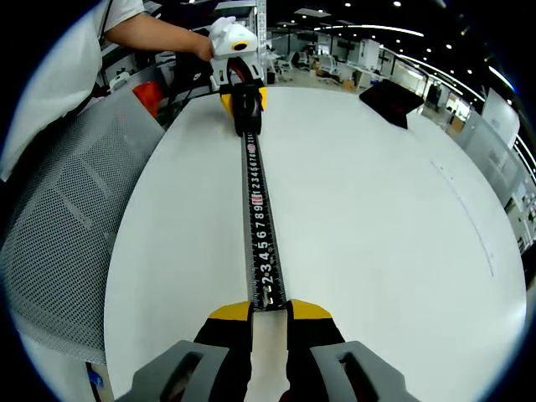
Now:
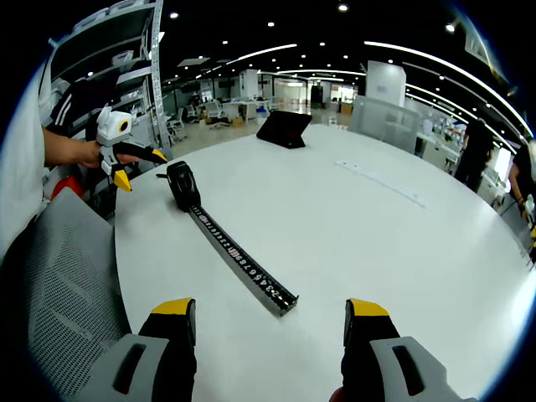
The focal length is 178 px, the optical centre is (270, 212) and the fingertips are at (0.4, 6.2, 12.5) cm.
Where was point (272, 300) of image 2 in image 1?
[257, 286]
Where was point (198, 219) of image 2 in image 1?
[246, 147]
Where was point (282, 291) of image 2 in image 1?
[277, 283]
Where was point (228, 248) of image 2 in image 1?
[254, 191]
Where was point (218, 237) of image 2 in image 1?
[252, 173]
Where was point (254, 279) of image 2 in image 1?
[256, 245]
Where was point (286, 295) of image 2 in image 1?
[277, 290]
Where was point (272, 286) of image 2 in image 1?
[271, 267]
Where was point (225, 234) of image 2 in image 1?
[262, 174]
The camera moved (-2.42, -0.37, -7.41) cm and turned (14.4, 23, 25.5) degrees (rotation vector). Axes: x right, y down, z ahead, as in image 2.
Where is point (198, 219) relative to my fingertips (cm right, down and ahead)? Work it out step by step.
Match in image 1: (246, 147)
Lens distortion: small
Without the rotation = (246, 147) rotated by (-14.4, -23, -25.5) degrees = (150, 222)
Disparity in x = 150 - 198 = -48 px
Pixels from centre = 150 - 270 = -120 px
Depth = (focal length × move right - pixels from centre × move ahead) / disparity = (178 × (-2.42) - (-120) × (-7.41)) / (-48) = (-430.76 - 889.2) / (-48) = -1319.96 / (-48) = 27.5 cm
Right of the camera ≈ -11.7 cm
Down from the camera ≈ 1.1 cm
From the fingertips = (right, down, depth) - fingertips = (-11.7, 1.1, 27.5) - (0.4, 6.2, 12.5) = (-12.1, -5.1, 15.0) cm
Between the fingers? no
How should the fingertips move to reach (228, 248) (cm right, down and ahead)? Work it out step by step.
Match in image 1: (254, 191)
Lens distortion: small
Without the rotation = (254, 191) rotated by (-14.4, -23, -25.5) degrees = (178, 263)
Disparity in x = 178 - 228 = -50 px
Pixels from centre = 178 - 270 = -92 px
Depth = (focal length × move right - pixels from centre × move ahead) / disparity = (178 × (-2.42) - (-92) × (-7.41)) / (-50) = (-430.76 - 681.72) / (-50) = -1112.48 / (-50) = 22.2 cm
Right of the camera ≈ -5.4 cm
Down from the camera ≈ 4.6 cm
From the fingertips = (right, down, depth) - fingertips = (-5.4, 4.6, 22.2) - (0.4, 6.2, 12.5) = (-5.8, -1.6, 9.7) cm
Between the fingers? no
